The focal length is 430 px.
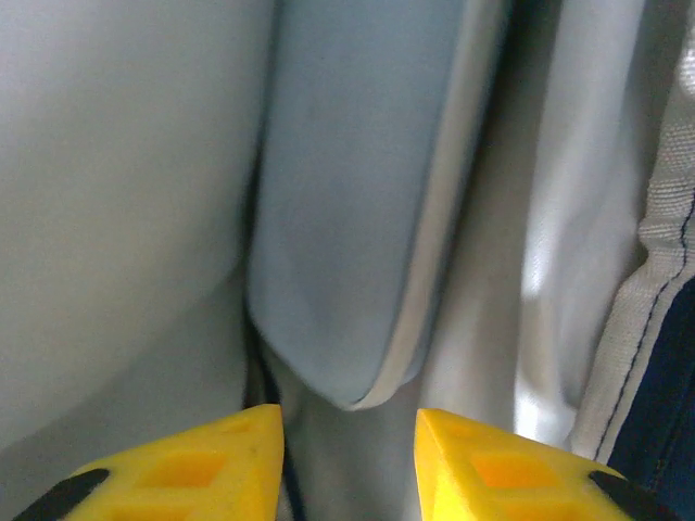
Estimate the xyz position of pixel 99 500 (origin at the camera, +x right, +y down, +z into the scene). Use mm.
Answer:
(-33, 32, 57)

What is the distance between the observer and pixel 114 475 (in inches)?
2.45

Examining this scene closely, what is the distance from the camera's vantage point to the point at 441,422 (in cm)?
8.1

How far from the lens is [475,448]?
0.07 m

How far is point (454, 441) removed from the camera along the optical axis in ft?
0.24

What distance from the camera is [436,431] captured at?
7.7cm

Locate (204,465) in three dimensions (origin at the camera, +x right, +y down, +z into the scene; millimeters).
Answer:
(-24, 34, 71)

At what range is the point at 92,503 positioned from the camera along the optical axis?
0.185ft

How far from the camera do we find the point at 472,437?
7.5 cm

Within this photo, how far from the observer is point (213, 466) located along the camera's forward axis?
7.1 centimetres

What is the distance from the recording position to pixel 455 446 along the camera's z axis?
0.235ft

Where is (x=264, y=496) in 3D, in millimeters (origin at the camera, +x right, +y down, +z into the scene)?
(-15, 42, 77)
